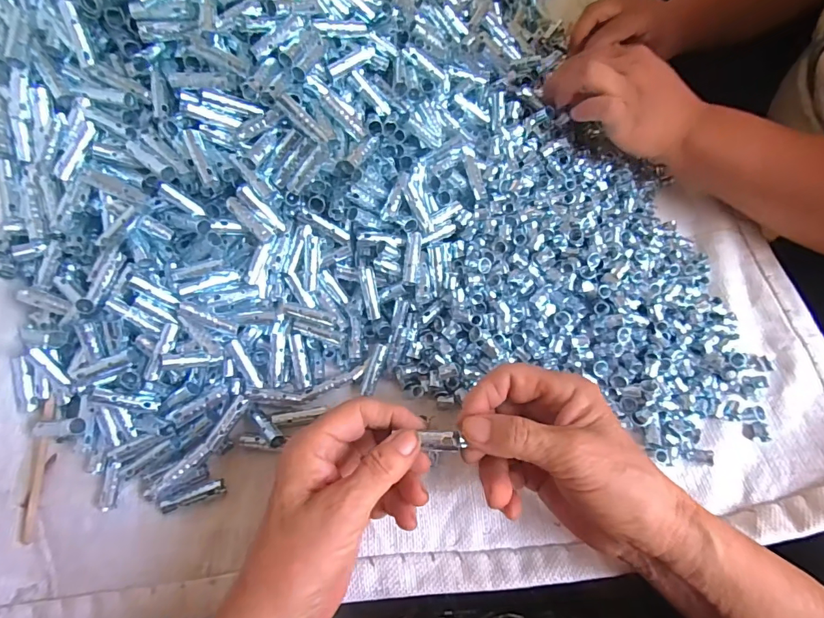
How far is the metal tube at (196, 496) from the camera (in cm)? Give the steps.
Opposite edges: (158, 507), (225, 484)
True span ≈ 4.6 cm
Span in pixels = √((225 − 158)² + (507 − 484)²) = 71 px
Focal length ≈ 440 px
Depth = focal length × true span ÷ span in pixels = 440 × 4.6 ÷ 71 = 28.5 cm
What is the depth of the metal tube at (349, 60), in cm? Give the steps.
Opposite edges: (329, 73), (375, 49)
True span ≈ 3.8 cm
Span in pixels = √((375 − 329)² + (73 − 49)²) = 52 px
Depth = focal length × true span ÷ span in pixels = 440 × 3.8 ÷ 52 = 32.2 cm
